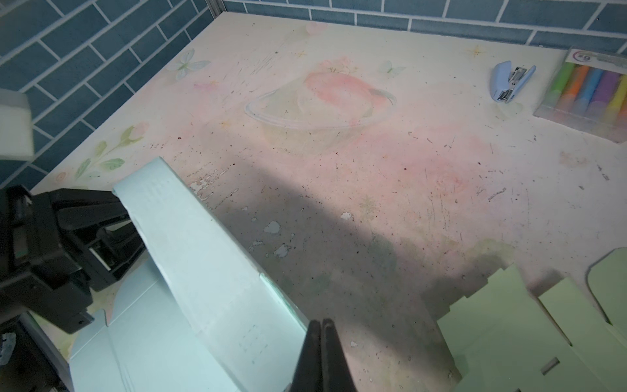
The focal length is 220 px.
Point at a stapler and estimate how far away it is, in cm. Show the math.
Position in the image: (508, 80)
Edge pixels: (494, 67), (521, 88)
Apparent size = √((521 − 494)² + (88 − 67)²) = 34 px
True size ≈ 5.2 cm
Distance from the camera = focal length × true size / apparent size = 220 × 5.2 / 34 = 33.6 cm
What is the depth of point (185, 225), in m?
0.14
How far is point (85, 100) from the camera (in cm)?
49.6
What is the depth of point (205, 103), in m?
0.46
